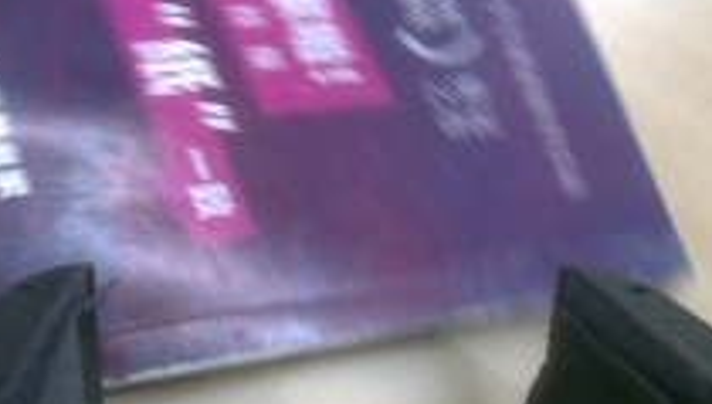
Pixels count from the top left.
true distance point (35,32) to the magazine at (100,106) (centimeters) ... 1.8
distance to point (181,59) minus distance to point (588,361) (centimeters) ... 4.0
the magazine at (100,106) depth value (centimeters) ... 11.8
point (476,161) camera distance (centimeters) ... 13.4
point (35,32) camera depth (centimeters) ... 12.1
